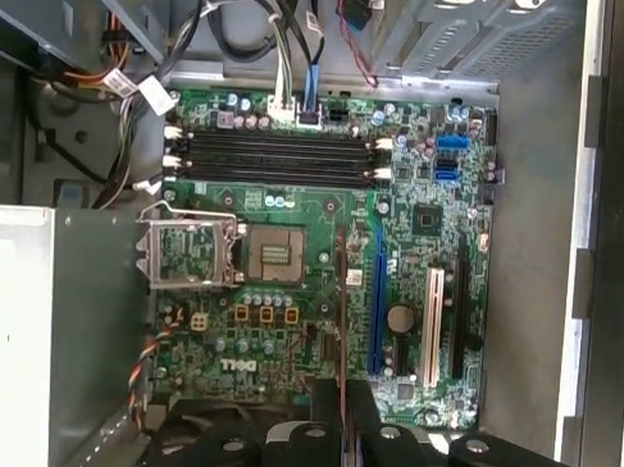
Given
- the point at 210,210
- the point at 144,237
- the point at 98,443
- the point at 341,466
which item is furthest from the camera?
the point at 210,210

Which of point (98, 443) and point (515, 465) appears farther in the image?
point (98, 443)

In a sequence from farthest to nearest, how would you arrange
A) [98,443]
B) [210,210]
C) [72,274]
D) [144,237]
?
[210,210] → [144,237] → [98,443] → [72,274]

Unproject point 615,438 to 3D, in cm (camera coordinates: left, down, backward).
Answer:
(-13.6, 9.2, -22.5)

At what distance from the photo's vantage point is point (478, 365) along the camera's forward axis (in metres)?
0.375

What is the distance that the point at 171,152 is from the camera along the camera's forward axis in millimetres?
355

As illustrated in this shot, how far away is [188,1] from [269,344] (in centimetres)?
25.4

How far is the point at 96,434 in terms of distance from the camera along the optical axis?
28.6 cm

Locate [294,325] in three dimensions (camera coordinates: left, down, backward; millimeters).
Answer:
(13, 68, -374)

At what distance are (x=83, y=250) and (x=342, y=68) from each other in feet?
0.745

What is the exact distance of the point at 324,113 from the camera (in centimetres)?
36.7

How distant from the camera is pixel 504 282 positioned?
1.155ft

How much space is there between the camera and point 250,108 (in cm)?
36.5

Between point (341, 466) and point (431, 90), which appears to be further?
point (431, 90)

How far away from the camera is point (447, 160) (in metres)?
0.364

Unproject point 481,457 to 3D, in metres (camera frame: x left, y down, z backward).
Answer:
(-0.035, 0.047, -0.105)

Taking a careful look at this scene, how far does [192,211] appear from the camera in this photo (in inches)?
13.95

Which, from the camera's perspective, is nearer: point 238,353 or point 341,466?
point 341,466

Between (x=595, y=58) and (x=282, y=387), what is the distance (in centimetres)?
28.6

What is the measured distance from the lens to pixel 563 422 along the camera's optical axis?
9.06 inches

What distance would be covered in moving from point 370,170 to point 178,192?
14.0cm

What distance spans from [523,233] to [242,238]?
0.629 feet

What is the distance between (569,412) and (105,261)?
0.254 m
